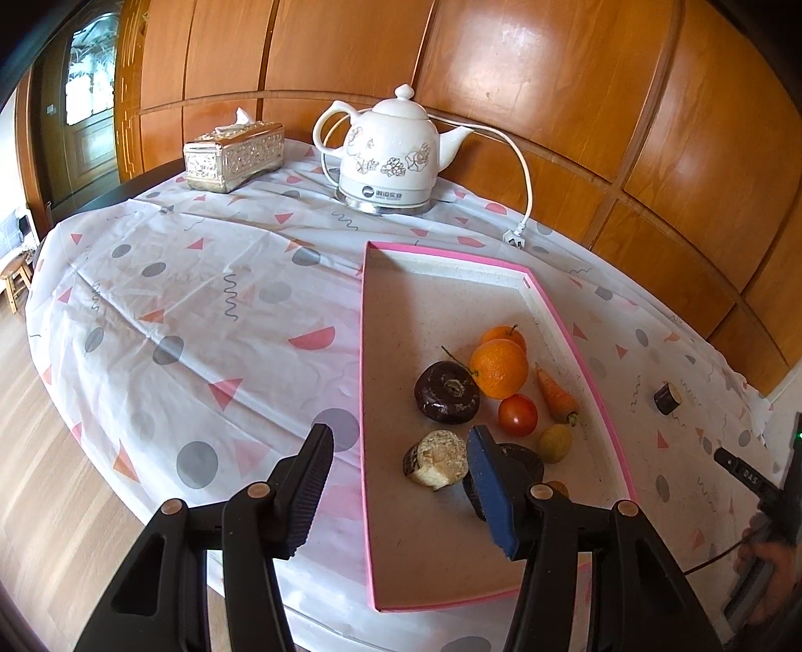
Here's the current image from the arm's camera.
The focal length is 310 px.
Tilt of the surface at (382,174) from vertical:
0 deg
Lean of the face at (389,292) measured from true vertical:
87 deg
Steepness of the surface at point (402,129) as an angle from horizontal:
55 deg
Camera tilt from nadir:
47 deg
